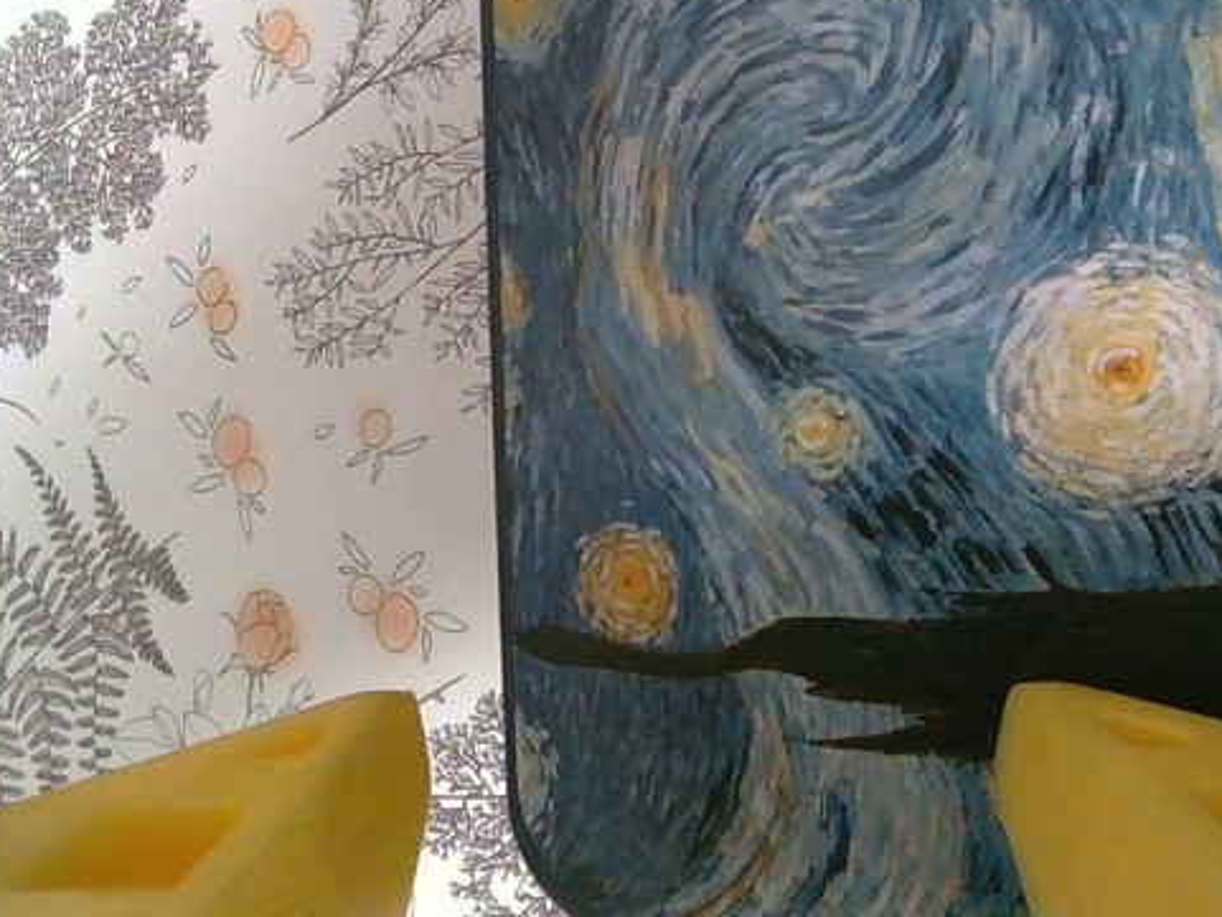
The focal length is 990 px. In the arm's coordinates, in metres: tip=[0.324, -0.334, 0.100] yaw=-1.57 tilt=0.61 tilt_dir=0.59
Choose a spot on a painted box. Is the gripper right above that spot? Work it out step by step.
Painted box: pixel (905, 267)
Spot straight below the gripper: (763, 702)
Offset right in the image ~ 0.016 m
Offset up in the image ~ 0.045 m
Image right, in the arm's axes = (cos(yaw), sin(yaw)) = (cos(-1.57), sin(-1.57)) = (0.001, -1.000)
Image up, in the arm's axes = (-sin(yaw), cos(yaw)) = (1.000, 0.001)
Move = offset right * image right + offset up * image up = 0.016 * (0.001, -1.000) + 0.045 * (1.000, 0.001) = (0.045, -0.016) m
Target = tip + move = (0.324, -0.334) + (0.045, -0.016) = (0.369, -0.350) m
Length of the move = sqrt(0.045**2 + (-0.016)**2) = 0.048 m
Lined up (within 0.02 m)? 0.048 >= 0.02, so no
